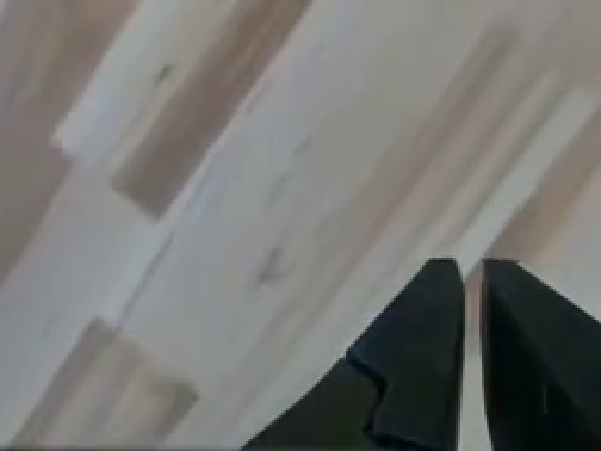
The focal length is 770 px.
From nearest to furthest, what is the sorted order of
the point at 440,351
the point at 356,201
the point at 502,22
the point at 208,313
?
the point at 440,351 → the point at 502,22 → the point at 356,201 → the point at 208,313

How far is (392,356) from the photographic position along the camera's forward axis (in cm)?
7.5

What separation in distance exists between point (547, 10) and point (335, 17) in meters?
0.06

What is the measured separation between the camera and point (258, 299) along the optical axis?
257 millimetres

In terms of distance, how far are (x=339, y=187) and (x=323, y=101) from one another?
27mm

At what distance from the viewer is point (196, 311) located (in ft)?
0.86

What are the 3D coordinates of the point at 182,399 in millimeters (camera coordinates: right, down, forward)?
(-38, 58, 272)

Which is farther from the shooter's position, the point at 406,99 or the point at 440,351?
the point at 406,99

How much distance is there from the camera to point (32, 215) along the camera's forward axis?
0.886ft

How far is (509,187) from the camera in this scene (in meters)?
0.23

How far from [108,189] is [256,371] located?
76 mm

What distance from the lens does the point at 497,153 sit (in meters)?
0.23

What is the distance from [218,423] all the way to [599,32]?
6.94 inches

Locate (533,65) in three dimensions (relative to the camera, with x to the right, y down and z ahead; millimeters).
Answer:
(69, -47, 220)

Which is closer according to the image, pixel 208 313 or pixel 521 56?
pixel 521 56

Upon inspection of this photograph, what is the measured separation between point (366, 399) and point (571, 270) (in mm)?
180

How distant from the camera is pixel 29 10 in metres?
0.26

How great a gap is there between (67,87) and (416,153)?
114 millimetres

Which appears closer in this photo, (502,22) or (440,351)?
(440,351)

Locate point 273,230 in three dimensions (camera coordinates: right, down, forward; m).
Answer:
(-0.008, 0.001, 0.251)

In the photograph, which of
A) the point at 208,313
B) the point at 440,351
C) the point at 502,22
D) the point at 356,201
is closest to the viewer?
the point at 440,351

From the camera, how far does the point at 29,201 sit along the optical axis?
26.9 centimetres

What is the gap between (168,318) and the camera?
266 mm
